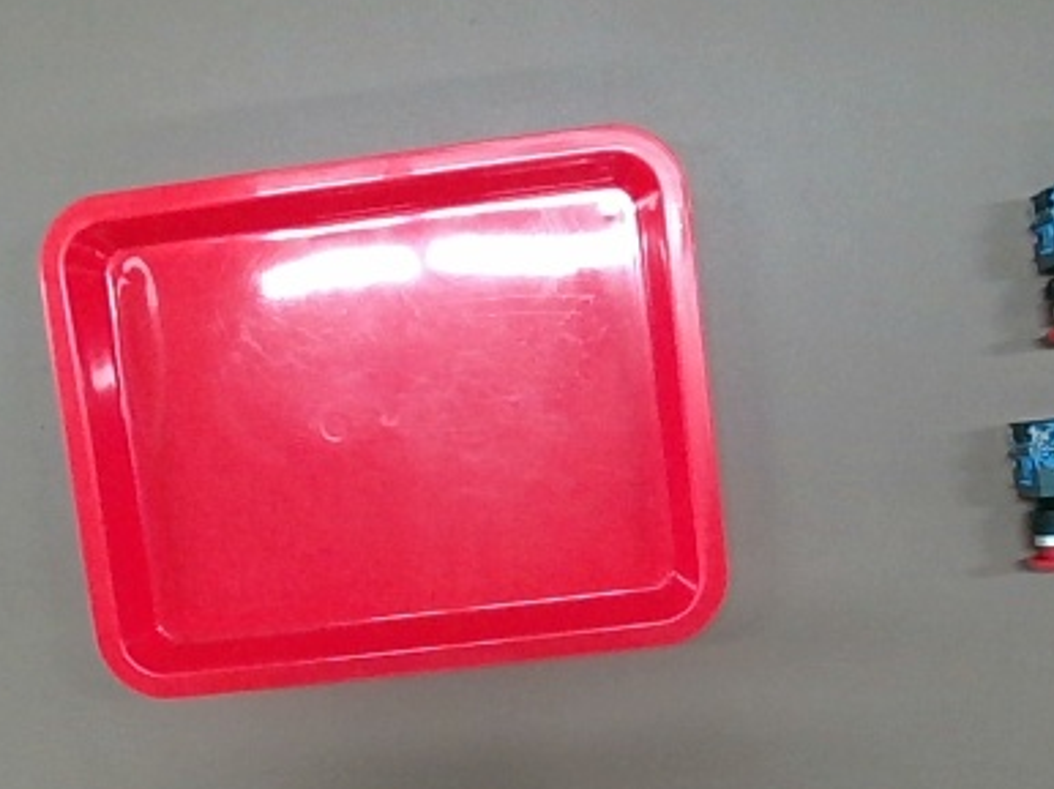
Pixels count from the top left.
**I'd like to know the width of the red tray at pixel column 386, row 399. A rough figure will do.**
approximately 329 mm

